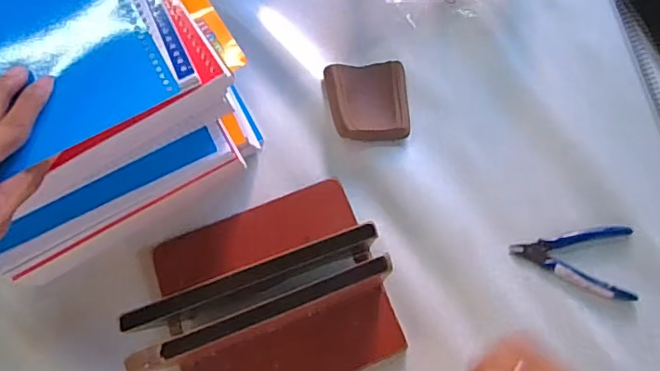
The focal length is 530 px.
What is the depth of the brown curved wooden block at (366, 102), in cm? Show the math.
Edge pixels: (326, 102), (408, 102)
Physical size across the view ≈ 9.0 cm
Size in pixels = 408 - 326 = 82 px
Depth = focal length · physical size / size in pixels = 530 · 9.0 / 82 = 58.2 cm
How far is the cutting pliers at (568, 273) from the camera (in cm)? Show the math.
Edge pixels: (511, 246), (630, 236)
Physical size across the view ≈ 11.8 cm
Size in pixels = √((630 - 511)² + (246 - 236)²) = 119 px
Depth = focal length · physical size / size in pixels = 530 · 11.8 / 119 = 52.6 cm
